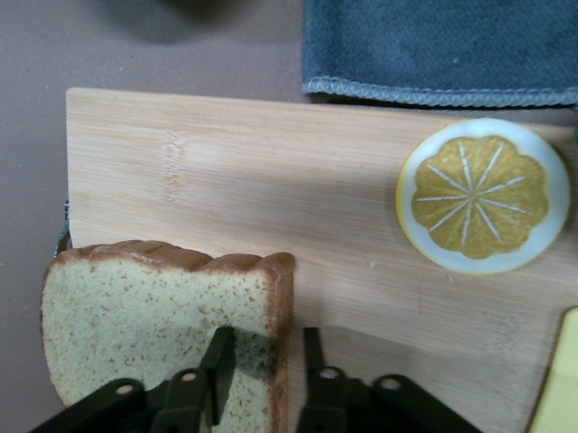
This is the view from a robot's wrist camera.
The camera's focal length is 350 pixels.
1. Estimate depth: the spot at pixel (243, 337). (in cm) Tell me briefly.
Close to 15.8 cm.
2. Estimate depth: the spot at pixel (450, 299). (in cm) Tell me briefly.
Close to 14.3 cm.
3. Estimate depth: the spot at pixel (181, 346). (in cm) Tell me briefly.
Close to 16.9 cm.
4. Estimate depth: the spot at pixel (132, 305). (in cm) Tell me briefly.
Close to 17.4 cm.
